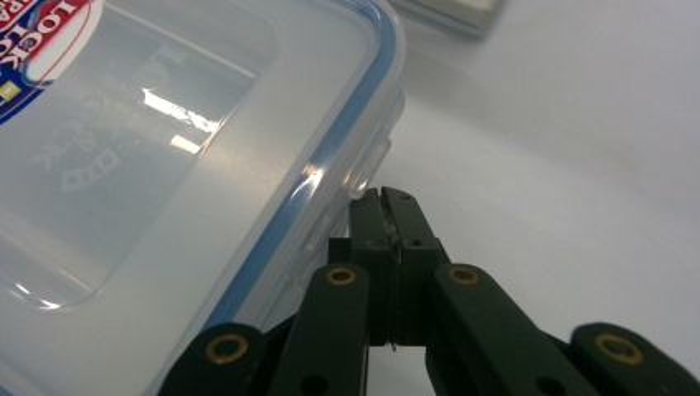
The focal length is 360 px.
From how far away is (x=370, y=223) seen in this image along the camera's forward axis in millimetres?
91

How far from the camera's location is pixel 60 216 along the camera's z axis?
0.144 m

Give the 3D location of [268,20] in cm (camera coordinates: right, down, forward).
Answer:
(-4.0, -8.7, 17.6)

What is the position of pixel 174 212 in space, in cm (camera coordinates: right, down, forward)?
(-7.1, 0.6, 14.5)

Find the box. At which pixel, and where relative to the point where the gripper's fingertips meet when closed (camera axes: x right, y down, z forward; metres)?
[167,165], offset (-0.088, -0.020, 0.043)

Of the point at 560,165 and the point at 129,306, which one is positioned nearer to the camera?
the point at 129,306

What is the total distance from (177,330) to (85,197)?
75mm

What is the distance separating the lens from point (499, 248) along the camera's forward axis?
0.145m

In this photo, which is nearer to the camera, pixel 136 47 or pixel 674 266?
pixel 674 266

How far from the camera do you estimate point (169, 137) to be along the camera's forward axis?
0.529ft

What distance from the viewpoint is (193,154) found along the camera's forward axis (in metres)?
0.158

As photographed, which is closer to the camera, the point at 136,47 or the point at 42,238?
the point at 42,238

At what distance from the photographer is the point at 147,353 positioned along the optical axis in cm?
11.5

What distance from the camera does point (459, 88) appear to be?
0.167 metres

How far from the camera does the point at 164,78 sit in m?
0.170

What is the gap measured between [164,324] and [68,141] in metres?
0.102

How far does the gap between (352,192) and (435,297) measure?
5.3 centimetres

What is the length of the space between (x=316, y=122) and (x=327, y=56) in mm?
35
